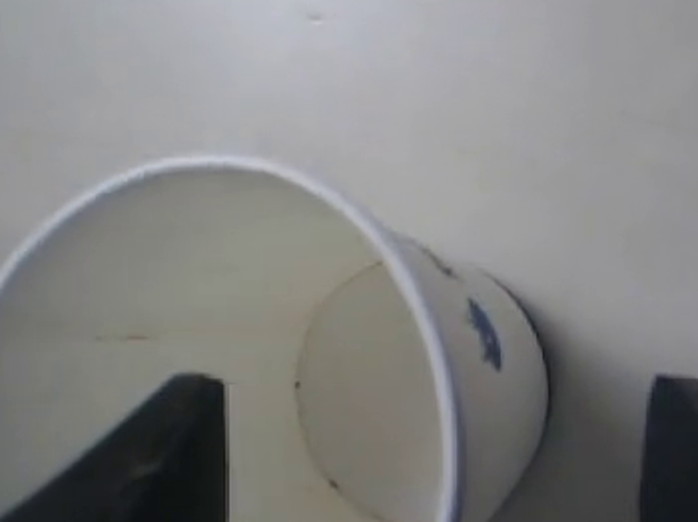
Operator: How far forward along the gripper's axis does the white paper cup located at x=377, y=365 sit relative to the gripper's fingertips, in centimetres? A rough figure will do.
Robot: I'd say 7 centimetres.
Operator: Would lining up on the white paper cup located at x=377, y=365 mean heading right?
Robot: no
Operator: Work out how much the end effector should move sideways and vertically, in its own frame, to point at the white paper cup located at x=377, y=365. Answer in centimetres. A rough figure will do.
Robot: Move the gripper 1 centimetre to the left and 3 centimetres down.
